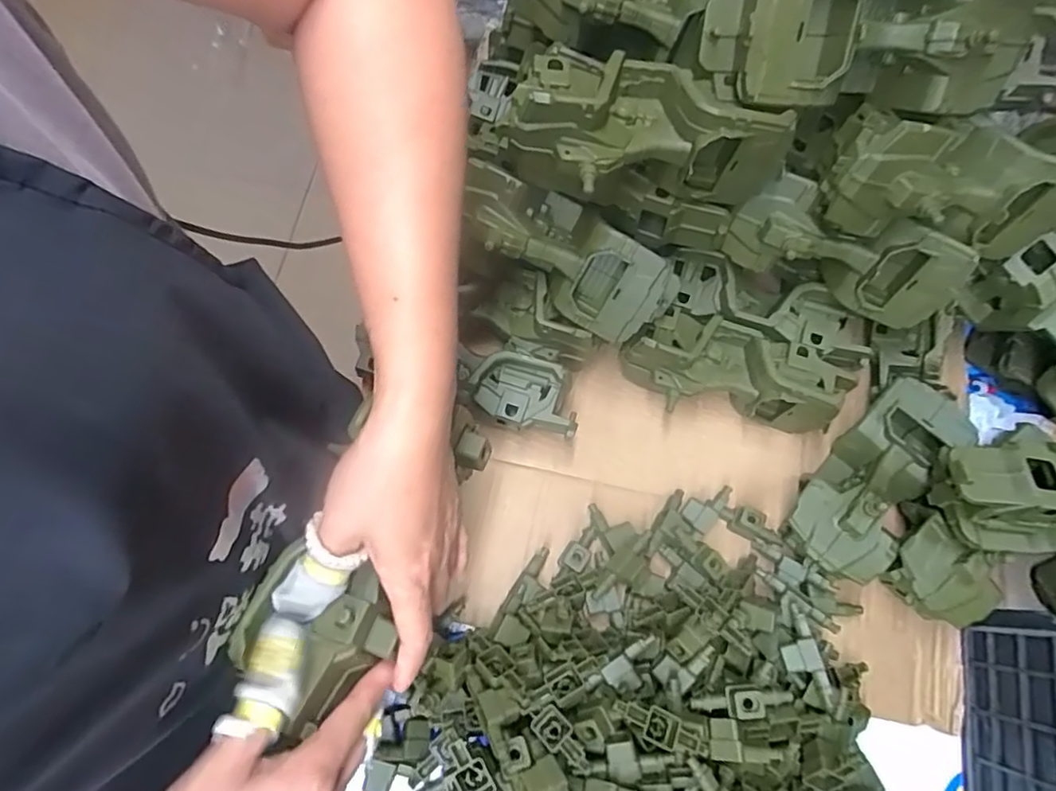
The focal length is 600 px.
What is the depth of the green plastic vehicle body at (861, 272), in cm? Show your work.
Endpoints: (740, 207), (956, 297)
Actual span: about 17.5 cm
Span in pixels = sqrt((956 - 740)^2 + (297 - 207)^2) = 234 px
Depth = focal length * actual span / span in pixels = 600 * 17.5 / 234 = 44.9 cm
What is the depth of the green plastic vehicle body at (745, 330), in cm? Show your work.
Endpoints: (640, 328), (854, 386)
Actual span: about 18.9 cm
Span in pixels = sqrt((854 - 640)^2 + (386 - 328)^2) = 222 px
Depth = focal length * actual span / span in pixels = 600 * 18.9 / 222 = 51.1 cm
